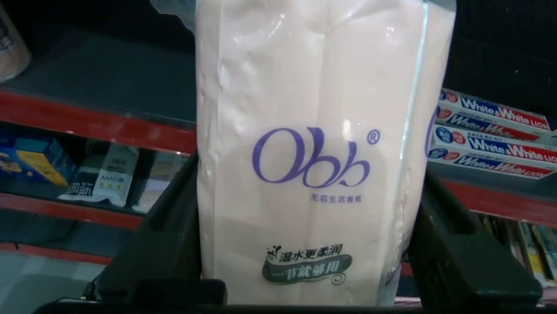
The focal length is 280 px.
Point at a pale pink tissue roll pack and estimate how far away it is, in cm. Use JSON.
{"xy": [322, 69], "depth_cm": 6.9}
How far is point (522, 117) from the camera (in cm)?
45.4
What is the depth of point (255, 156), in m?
0.075
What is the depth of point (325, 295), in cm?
9.0
